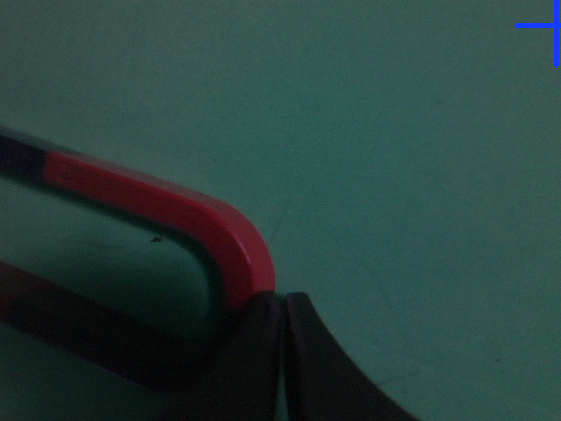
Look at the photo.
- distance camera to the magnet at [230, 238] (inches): 4.4
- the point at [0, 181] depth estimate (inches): 5.3
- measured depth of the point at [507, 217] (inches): 4.4
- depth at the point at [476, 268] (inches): 4.5
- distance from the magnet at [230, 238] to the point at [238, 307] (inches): 0.7
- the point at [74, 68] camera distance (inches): 5.1
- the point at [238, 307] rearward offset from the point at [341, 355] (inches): 1.2
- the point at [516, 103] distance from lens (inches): 4.3
